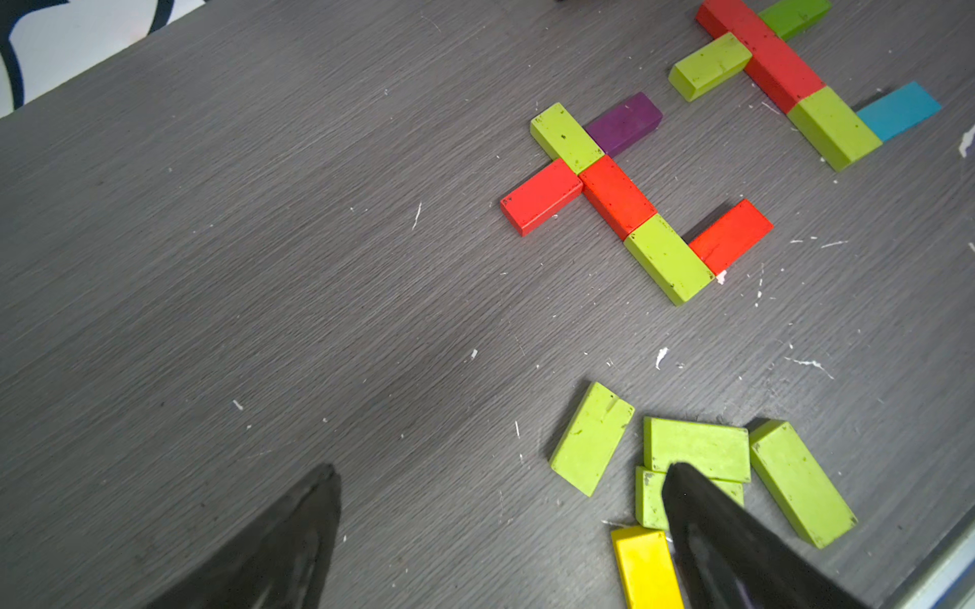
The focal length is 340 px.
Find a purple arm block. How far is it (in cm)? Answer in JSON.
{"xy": [617, 130], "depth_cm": 27.2}
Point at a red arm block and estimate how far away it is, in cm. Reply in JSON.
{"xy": [729, 237], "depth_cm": 24.6}
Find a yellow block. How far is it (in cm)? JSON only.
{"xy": [648, 576], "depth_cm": 19.7}
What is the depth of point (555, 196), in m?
0.261
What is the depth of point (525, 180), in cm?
28.2
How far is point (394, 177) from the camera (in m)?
0.290
